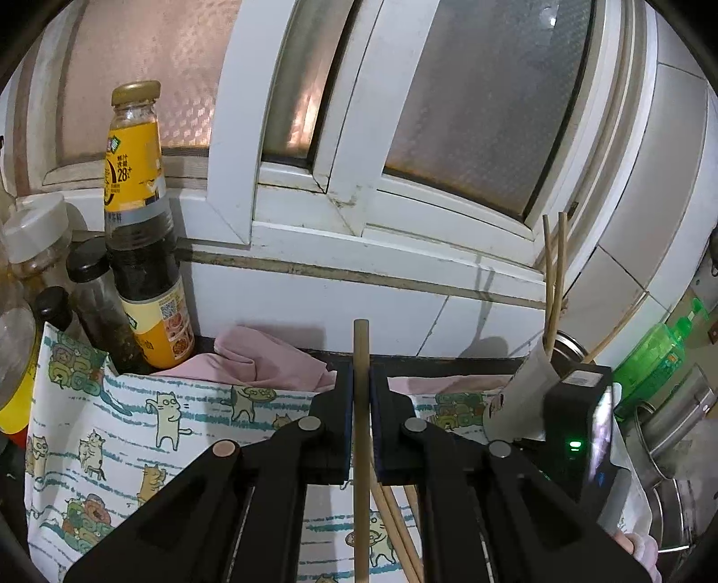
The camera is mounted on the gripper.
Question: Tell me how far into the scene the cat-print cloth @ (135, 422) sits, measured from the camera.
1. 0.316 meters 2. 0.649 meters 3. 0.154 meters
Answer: 3

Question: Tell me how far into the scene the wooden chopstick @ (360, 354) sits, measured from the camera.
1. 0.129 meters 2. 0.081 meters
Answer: 1

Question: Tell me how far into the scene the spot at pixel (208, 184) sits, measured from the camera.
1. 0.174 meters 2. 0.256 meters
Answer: 1

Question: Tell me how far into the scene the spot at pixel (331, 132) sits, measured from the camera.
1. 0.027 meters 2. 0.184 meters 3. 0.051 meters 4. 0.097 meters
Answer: 2

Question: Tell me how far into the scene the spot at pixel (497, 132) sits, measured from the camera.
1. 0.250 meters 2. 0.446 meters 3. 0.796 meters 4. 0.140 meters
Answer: 1

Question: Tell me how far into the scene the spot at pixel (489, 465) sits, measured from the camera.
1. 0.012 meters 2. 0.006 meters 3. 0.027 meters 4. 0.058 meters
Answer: 4

